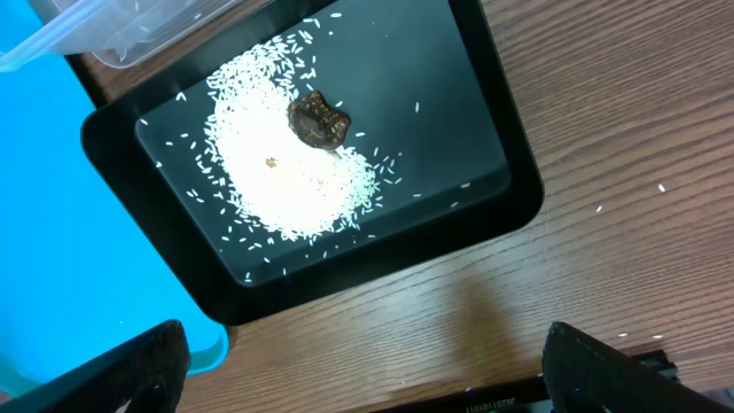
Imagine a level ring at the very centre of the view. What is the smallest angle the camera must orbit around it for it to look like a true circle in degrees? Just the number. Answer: 24
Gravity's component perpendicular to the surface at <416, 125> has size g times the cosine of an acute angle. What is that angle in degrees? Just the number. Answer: 1
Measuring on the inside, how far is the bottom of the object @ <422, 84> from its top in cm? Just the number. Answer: 3
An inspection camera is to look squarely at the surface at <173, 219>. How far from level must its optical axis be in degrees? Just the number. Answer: 13
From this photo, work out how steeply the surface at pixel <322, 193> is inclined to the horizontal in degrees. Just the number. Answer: 3
